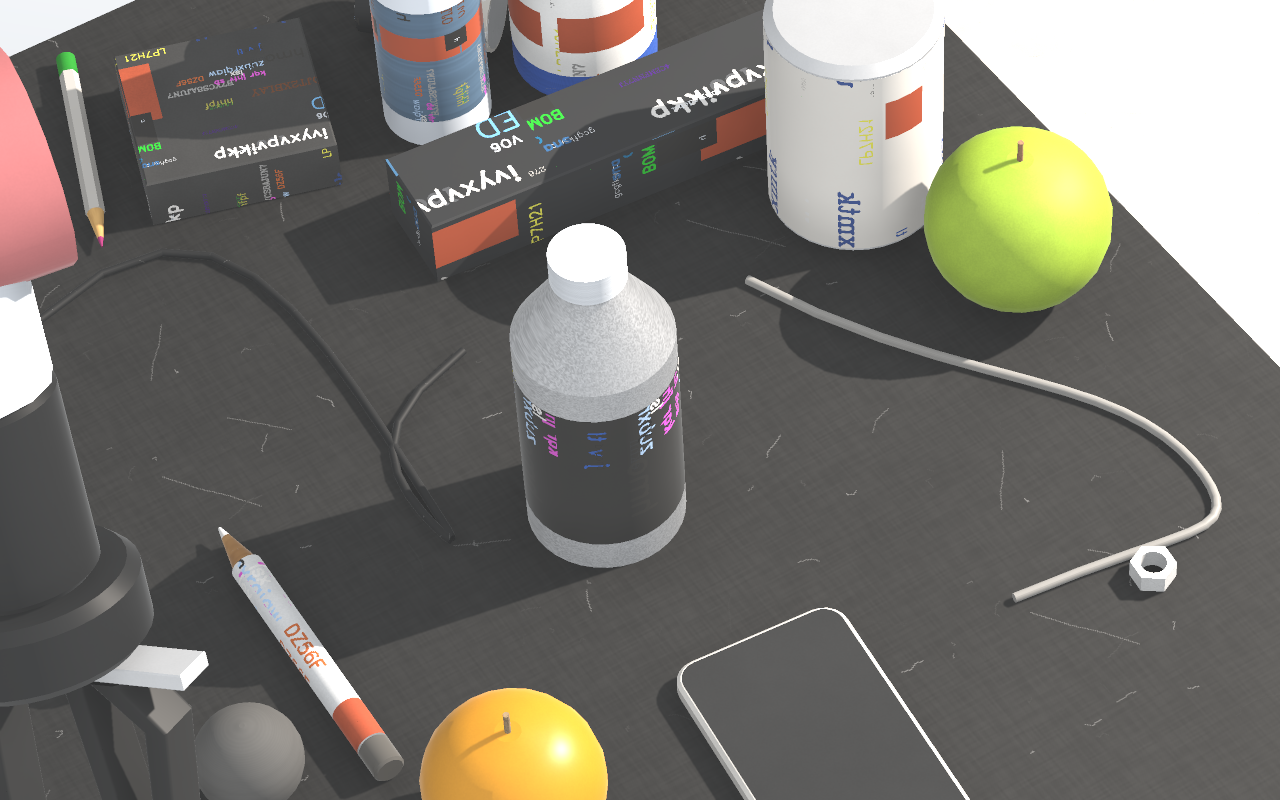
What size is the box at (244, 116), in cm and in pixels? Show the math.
Physical span ≈ 8.3 cm
Edge pixels: (132, 141), (323, 99)
Apparent span = √((323 − 132)² + (141 − 99)²) = 196 px
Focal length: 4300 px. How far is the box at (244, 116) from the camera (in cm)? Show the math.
Distance from the camera = focal length × physical span / apparent span = 4300 × 8.3 / 196 = 182.1 cm
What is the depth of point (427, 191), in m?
1.799
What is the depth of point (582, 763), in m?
1.583
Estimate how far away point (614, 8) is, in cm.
184.0
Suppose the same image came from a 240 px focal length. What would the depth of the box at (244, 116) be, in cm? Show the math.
Distance from the camera = focal length × physical span / apparent span = 240 × 8.3 / 196 = 10.2 cm
